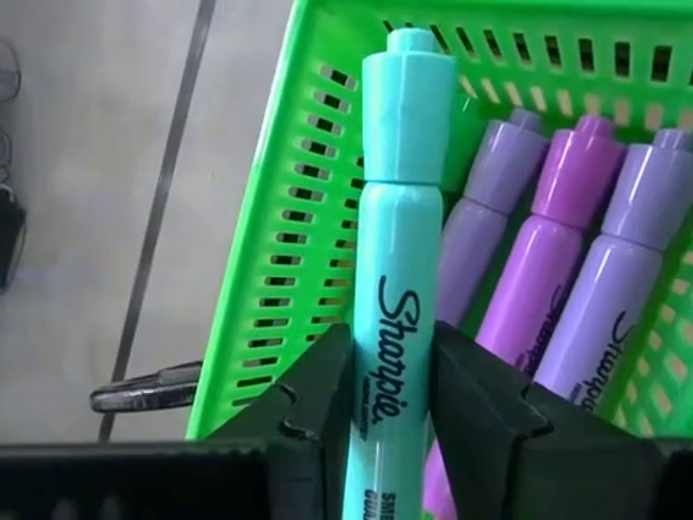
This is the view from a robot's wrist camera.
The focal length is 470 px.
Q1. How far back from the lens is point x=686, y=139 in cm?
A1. 10.9

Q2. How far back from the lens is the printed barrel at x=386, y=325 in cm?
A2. 9.0

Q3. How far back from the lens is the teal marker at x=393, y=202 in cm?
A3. 8.6

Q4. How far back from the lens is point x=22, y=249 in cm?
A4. 220.1

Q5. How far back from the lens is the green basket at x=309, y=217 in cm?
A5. 14.5

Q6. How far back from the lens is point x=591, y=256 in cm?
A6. 12.2

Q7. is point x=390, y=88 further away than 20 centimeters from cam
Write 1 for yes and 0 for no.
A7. 0

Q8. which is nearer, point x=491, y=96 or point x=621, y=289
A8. point x=621, y=289

